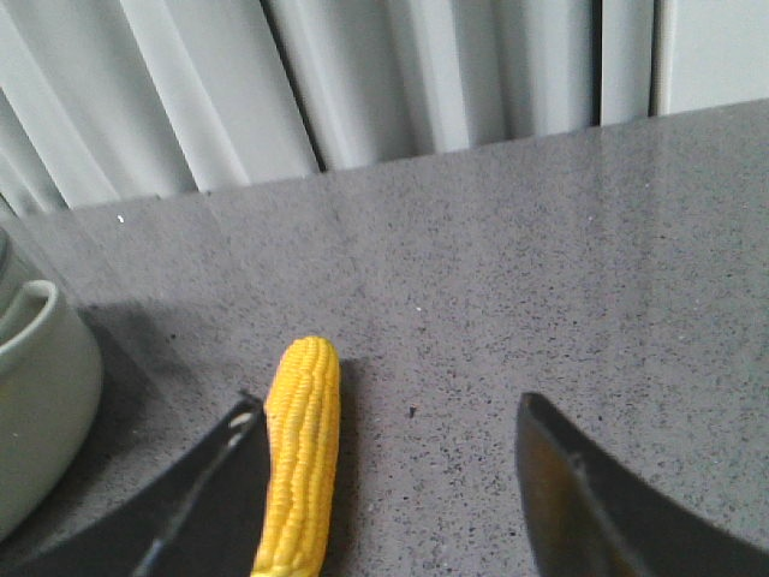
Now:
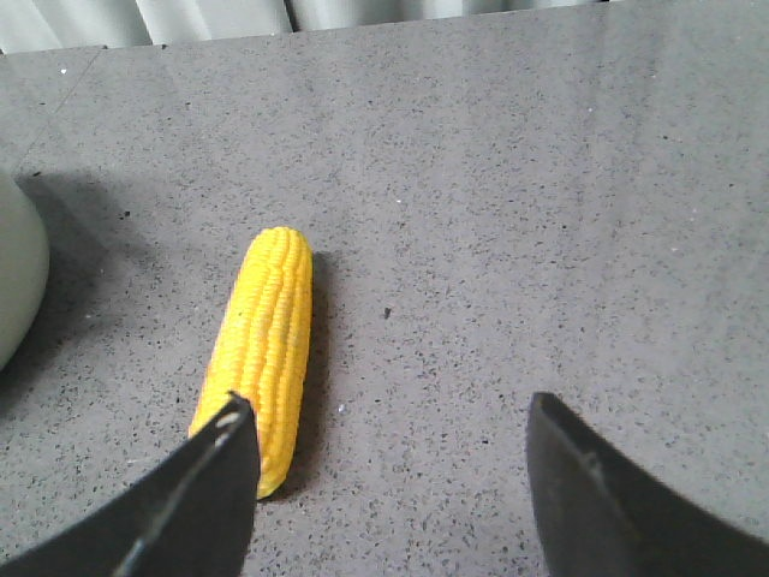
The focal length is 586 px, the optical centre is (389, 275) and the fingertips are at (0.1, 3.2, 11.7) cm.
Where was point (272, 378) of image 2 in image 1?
[303, 475]
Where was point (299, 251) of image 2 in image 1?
[328, 357]
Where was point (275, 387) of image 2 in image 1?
[306, 485]
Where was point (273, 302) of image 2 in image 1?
[304, 404]
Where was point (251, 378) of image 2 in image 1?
[284, 476]
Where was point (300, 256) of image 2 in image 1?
[329, 362]
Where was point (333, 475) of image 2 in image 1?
[365, 574]
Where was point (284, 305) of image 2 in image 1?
[314, 407]
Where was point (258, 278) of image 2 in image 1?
[290, 383]
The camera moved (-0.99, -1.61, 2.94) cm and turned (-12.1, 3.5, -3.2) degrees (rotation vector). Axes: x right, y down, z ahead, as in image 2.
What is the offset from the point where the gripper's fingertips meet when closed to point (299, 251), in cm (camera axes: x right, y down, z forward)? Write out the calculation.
Same point in image 1: (328, 357)
Lens distortion: small
With the camera's turn undone = (328, 357) rotated by (12.1, -3.5, 3.2) degrees = (291, 228)
Disparity in y = 228 − 251 = -23 px
Pixels from centre = 228 − 275 = -47 px
Depth = (focal length × move down − pixels from centre × move ahead) / disparity = (586 × (-1.61) − (-47) × 2.94) / (-23) = (-943.46 − (-138.18)) / (-23) = -805.28 / (-23) = 35.0 cm
Right of the camera = (x − centre x) × depth / focal length = (299 − 389) × 35.0 / 586 = -5.4 cm
Down from the camera = (y − centre y) × depth / focal length = (251 − 275) × 35.0 / 586 = -1.4 cm
From the fingertips = (right, down, depth) − fingertips = (-5.4, -1.4, 35.0) − (0.1, 3.2, 11.7) = (-5.5, -4.6, 23.3) cm
Would the fingertips close on that exact spot? no
